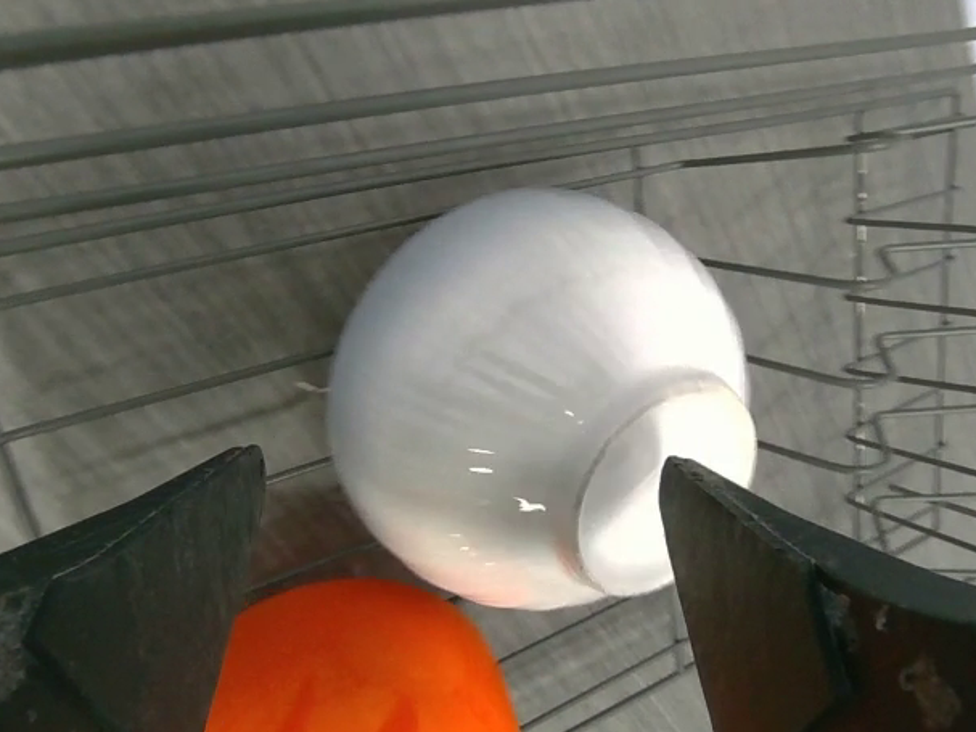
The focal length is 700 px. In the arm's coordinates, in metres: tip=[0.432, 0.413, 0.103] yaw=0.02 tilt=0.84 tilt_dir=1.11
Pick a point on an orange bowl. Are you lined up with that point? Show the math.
Orange bowl: at (359, 690)
Where the gripper would land if lowered straight down: (455, 466)
Offset right in the picture ≈ -0.016 m
Offset up in the picture ≈ -0.061 m
Picture right, in the arm's axes = (cos(yaw), sin(yaw)) = (cos(0.02), sin(0.02)) = (1.000, 0.020)
Picture up, in the arm's axes = (-sin(yaw), cos(yaw)) = (-0.020, 1.000)
Move = offset right · picture right + offset up · picture up = -0.016 · (1.000, 0.020) + (-0.061) · (-0.020, 1.000) = (-0.015, -0.061) m
Target = tip + move = (0.432, 0.413) + (-0.015, -0.061) = (0.417, 0.352) m
Distance to move = √((-0.015)² + (-0.061)²) = 0.063 m
Lined up (within 0.02 m)? 0.063 ≥ 0.02, so no
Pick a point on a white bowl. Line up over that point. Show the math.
White bowl: at (539, 357)
Where the gripper would land if lowered straight down: (455, 466)
Offset right in the picture ≈ 0.016 m
Offset up in the picture ≈ 0.023 m
Picture right, in the arm's axes = (cos(yaw), sin(yaw)) = (cos(0.02), sin(0.02)) = (1.000, 0.020)
Picture up, in the arm's axes = (-sin(yaw), cos(yaw)) = (-0.020, 1.000)
Move = offset right · picture right + offset up · picture up = 0.016 · (1.000, 0.020) + 0.023 · (-0.020, 1.000) = (0.016, 0.023) m
Target = tip + move = (0.432, 0.413) + (0.016, 0.023) = (0.448, 0.436) m
Distance to move = √(0.016² + 0.023²) = 0.028 m
Lined up already (within 0.02 m)? 0.028 ≥ 0.02, so no
